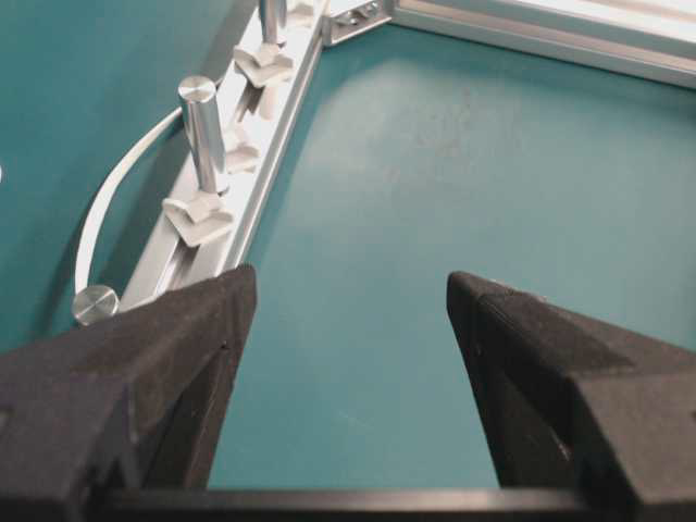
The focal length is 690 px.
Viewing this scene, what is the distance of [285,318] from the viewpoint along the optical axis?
271mm

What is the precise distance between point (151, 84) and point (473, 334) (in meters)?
0.237

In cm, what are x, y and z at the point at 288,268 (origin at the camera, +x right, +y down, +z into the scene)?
(-1.9, 0.5, 28.2)

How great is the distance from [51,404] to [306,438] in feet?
0.540

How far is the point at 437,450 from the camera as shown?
248 millimetres

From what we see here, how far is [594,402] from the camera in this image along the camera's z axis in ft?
0.289

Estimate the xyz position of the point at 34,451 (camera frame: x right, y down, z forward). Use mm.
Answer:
(-40, 26, 91)

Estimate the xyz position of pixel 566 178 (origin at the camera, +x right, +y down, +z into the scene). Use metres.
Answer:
(0.104, -0.035, 0.311)

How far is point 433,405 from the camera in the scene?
256 millimetres

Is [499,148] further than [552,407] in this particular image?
Yes

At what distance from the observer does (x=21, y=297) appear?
268mm

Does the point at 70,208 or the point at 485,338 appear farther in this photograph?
the point at 70,208

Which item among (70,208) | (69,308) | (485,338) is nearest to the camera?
(485,338)

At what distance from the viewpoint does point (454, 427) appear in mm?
252

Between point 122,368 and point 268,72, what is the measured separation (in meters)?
0.207

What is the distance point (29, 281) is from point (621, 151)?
26.4 cm

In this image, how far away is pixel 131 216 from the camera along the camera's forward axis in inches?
11.34

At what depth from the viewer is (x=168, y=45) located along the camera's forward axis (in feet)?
1.111

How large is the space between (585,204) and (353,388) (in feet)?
0.440

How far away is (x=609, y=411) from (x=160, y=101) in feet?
0.906

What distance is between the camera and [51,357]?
4.14 inches

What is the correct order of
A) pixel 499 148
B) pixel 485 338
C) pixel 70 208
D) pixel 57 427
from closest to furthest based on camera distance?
pixel 57 427, pixel 485 338, pixel 70 208, pixel 499 148

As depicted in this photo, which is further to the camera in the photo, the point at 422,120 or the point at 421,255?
the point at 422,120
